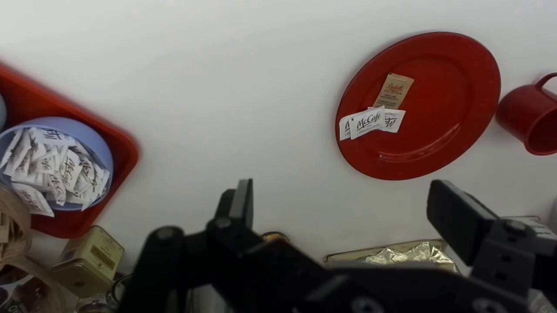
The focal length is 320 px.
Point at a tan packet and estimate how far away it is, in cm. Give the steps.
Location: (397, 84)
Opposite edges: (386, 108), (401, 75)
Span in pixels = √((401 - 386)² + (108 - 75)²) = 36 px
Actual span ≈ 5.4 cm
Depth = focal length · actual span / span in pixels = 320 · 5.4 / 36 = 48.0 cm
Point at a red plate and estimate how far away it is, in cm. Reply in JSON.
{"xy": [449, 103], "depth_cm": 52.1}
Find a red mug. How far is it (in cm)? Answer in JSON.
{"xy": [527, 110], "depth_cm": 48.5}
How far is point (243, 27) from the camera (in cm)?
42.5
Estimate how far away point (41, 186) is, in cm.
46.0
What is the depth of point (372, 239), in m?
0.704
